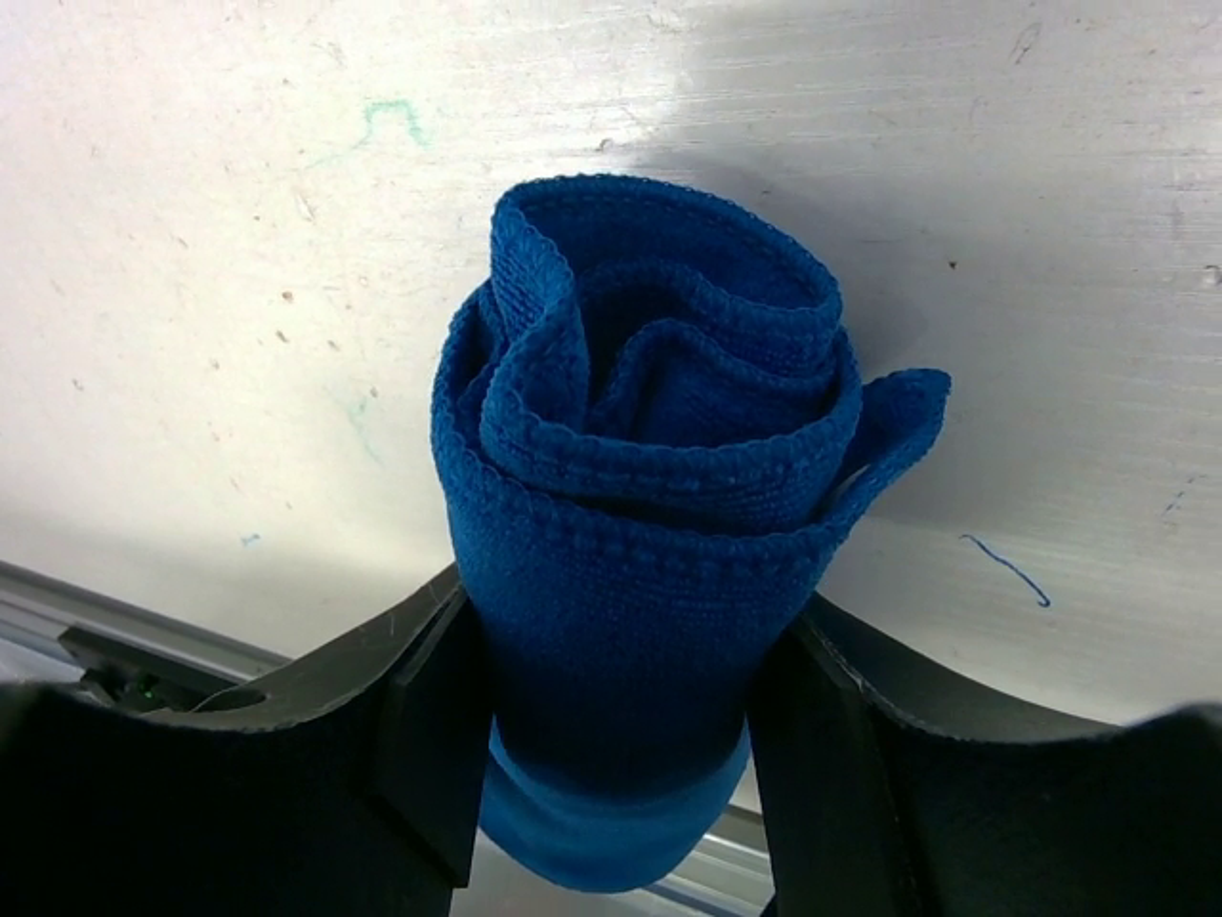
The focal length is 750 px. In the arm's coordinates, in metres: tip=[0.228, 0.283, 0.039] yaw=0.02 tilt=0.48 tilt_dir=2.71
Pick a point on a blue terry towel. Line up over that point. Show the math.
Blue terry towel: at (690, 488)
Going straight down, the gripper lands at: (619, 560)
Gap right in the image ≈ 0.025 m
Gap up in the image ≈ 0.054 m
Image right, in the arm's axes = (cos(yaw), sin(yaw)) = (cos(0.02), sin(0.02)) = (1.000, 0.020)
Image up, in the arm's axes = (-sin(yaw), cos(yaw)) = (-0.020, 1.000)
Move = gap right * image right + gap up * image up = 0.025 * (1.000, 0.020) + 0.054 * (-0.020, 1.000) = (0.024, 0.054) m
Goal = tip + move = (0.228, 0.283) + (0.024, 0.054) = (0.252, 0.337) m
Distance to move = sqrt(0.024^2 + 0.054^2) = 0.059 m
Lined up before the move (within 0.02 m)? 0.059 >= 0.02, so no
